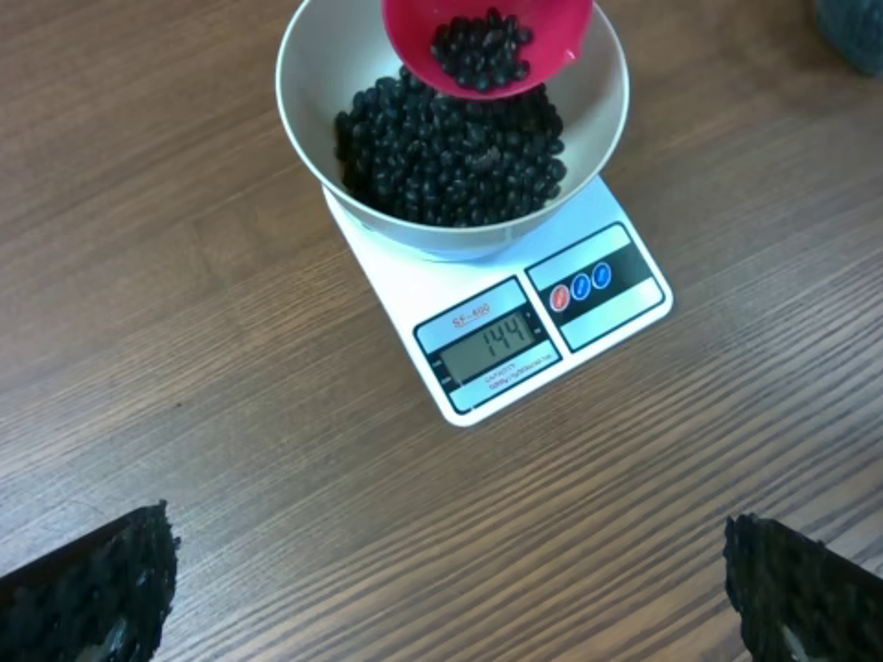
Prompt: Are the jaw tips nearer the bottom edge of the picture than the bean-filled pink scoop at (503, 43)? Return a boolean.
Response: true

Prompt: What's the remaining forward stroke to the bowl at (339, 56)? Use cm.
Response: 27.9 cm

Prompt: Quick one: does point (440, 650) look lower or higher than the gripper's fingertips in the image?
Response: lower

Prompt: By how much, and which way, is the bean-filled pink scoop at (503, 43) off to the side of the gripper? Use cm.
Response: right by 1.7 cm

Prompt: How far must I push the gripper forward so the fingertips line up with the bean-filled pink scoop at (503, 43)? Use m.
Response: 0.239 m

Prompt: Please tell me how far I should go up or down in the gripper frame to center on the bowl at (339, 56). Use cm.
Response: up by 6.5 cm

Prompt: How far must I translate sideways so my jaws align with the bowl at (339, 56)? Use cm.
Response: left by 6.8 cm

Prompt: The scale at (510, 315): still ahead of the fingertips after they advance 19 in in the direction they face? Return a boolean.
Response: false

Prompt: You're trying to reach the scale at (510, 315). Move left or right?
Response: right

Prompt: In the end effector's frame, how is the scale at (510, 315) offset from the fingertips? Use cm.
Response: right by 2.5 cm, down by 6.7 cm and forward by 23.5 cm

